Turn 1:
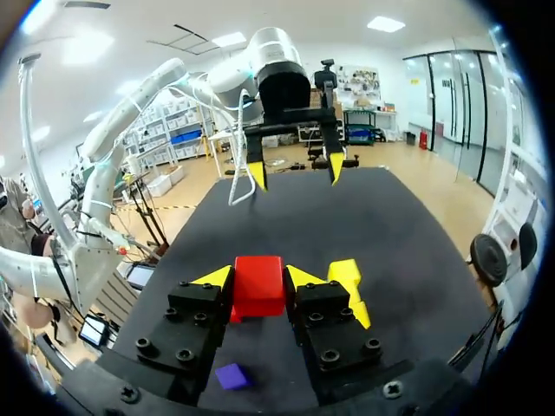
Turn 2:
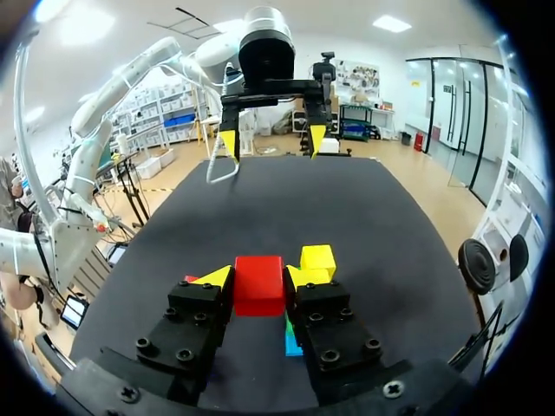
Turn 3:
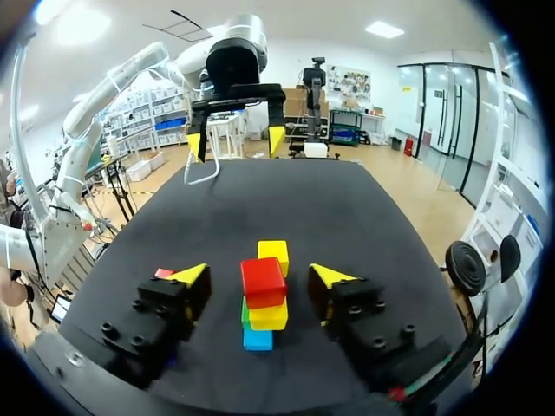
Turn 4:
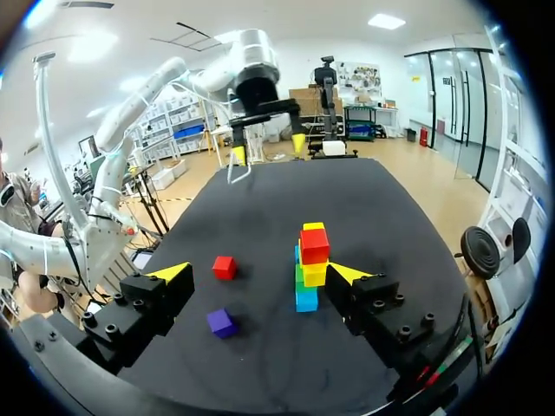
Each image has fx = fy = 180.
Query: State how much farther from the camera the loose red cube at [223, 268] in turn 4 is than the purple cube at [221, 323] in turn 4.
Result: approx. 8.8 centimetres
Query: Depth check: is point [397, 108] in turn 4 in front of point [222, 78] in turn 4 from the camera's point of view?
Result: no
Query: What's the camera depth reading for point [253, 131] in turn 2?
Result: approx. 323.6 centimetres
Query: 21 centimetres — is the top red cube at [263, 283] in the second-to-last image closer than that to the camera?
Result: yes
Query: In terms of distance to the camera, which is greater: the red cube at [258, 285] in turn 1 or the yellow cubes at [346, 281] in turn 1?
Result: the yellow cubes
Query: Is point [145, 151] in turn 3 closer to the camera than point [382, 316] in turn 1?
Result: no
